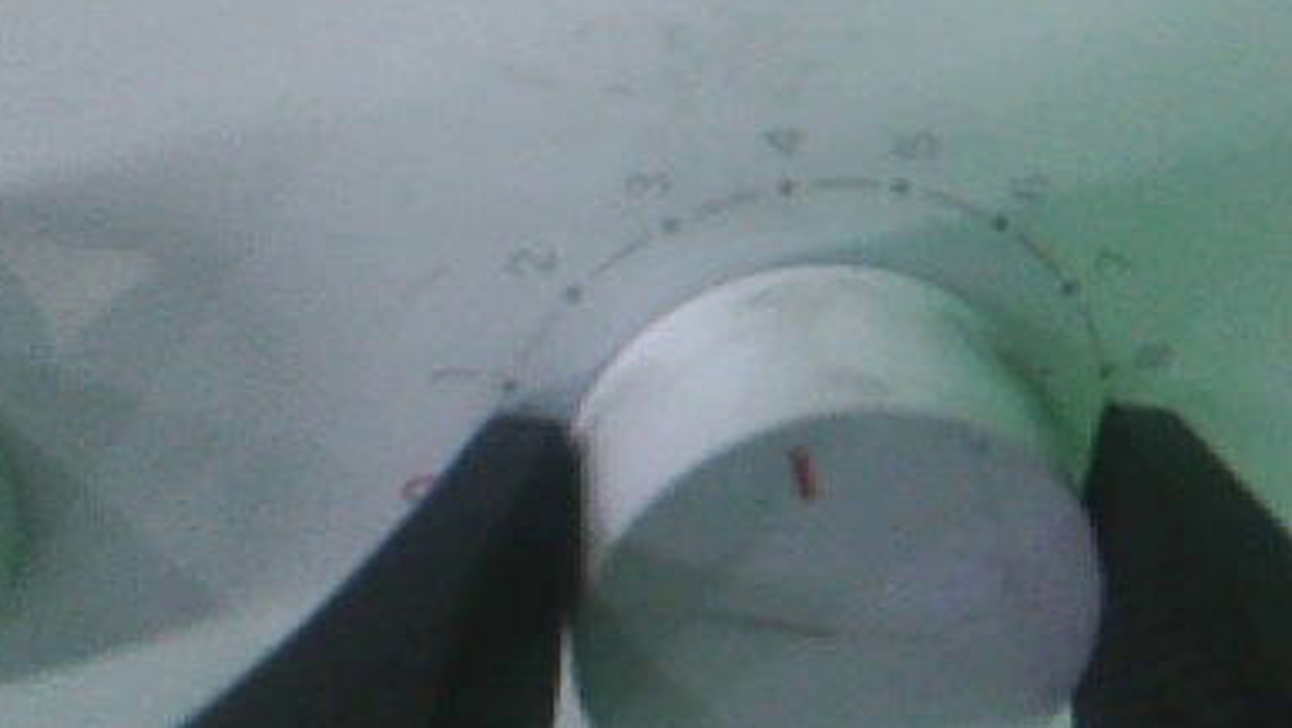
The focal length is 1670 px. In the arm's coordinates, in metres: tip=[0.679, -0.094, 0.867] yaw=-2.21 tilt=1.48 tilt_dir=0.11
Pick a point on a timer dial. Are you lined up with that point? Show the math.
Timer dial: pixel (847, 602)
Where the gripper would land, going straight down: (812, 552)
Offset right in the image ≈ 0.013 m
Offset up in the image ≈ -0.006 m
Image right, in the arm's axes = (cos(yaw), sin(yaw)) = (cos(-2.21), sin(-2.21)) = (-0.597, -0.803)
Image up, in the arm's axes = (-sin(yaw), cos(yaw)) = (0.803, -0.597)
Move = offset right × image right + offset up × image up = 0.013 × (-0.597, -0.803) + (-0.006) × (0.803, -0.597) = (-0.013, -0.007) m
New position = tip + move = (0.679, -0.094) + (-0.013, -0.007) = (0.666, -0.101) m
Distance to move = √((-0.013)² + (-0.007)²) = 0.015 m
Lined up (within 0.02 m)? 0.015 < 0.02, so yes
